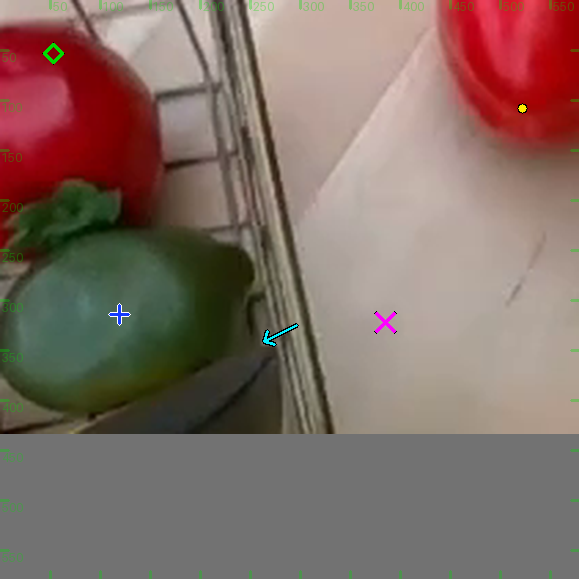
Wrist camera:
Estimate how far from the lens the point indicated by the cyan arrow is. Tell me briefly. The depth is 295 mm.
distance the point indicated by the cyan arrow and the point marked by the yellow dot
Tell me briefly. It's about 112 mm.
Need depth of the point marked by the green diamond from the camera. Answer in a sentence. The point marked by the green diamond sits about 264 mm away.
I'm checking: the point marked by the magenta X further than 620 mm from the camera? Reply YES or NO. NO
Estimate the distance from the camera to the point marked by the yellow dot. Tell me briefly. About 254 mm from the camera.
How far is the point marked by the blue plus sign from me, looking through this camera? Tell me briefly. Roughly 258 mm from the viewpoint.
